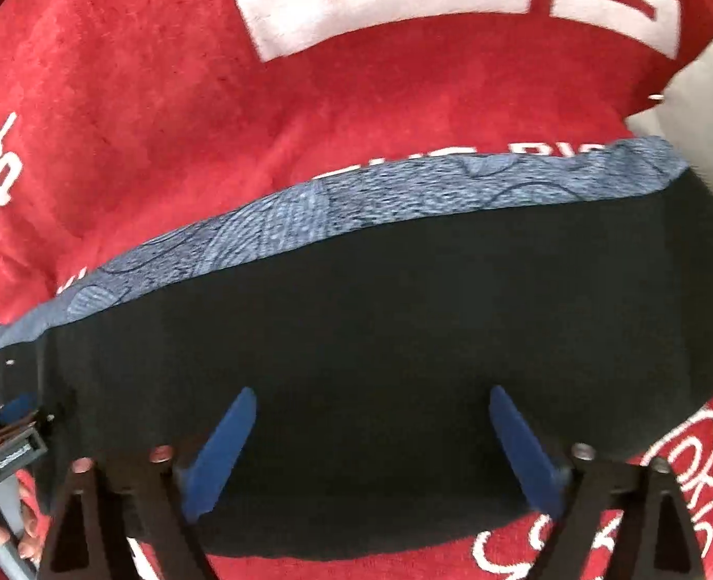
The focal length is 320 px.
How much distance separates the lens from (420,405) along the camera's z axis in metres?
0.103

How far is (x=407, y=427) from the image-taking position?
0.101 m

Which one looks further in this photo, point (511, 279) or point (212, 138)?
point (212, 138)

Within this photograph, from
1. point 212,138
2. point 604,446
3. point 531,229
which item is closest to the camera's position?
point 604,446

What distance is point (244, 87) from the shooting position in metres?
0.156

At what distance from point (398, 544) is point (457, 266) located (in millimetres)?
108

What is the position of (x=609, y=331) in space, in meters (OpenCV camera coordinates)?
(0.099, 0.015, 0.094)

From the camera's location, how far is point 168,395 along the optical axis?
0.125 m

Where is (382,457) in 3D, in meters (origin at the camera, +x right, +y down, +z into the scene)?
(0.009, 0.058, 0.099)

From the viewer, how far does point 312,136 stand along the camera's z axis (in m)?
0.166

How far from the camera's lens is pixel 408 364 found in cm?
10.9

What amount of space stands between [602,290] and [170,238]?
23.2 cm

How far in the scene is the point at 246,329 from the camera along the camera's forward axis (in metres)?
0.129

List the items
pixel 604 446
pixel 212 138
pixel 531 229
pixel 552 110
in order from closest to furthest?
1. pixel 604 446
2. pixel 531 229
3. pixel 552 110
4. pixel 212 138

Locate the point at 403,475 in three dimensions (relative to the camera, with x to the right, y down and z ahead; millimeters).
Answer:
(16, 64, 95)

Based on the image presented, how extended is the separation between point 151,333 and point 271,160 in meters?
0.117

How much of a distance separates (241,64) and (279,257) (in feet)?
0.388

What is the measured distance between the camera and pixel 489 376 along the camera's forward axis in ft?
0.331

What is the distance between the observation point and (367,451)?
101mm

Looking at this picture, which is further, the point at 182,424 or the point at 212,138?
the point at 212,138

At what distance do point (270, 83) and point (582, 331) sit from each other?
20.6 cm

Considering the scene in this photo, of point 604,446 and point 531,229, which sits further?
point 531,229

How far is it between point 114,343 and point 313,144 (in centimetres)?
16.6
